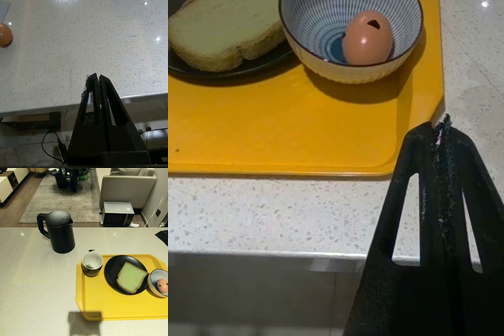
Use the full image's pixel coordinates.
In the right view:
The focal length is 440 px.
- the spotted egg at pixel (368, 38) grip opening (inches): 1.6
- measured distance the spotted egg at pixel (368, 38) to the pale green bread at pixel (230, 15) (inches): 5.7
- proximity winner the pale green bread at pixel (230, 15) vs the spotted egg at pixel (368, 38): spotted egg
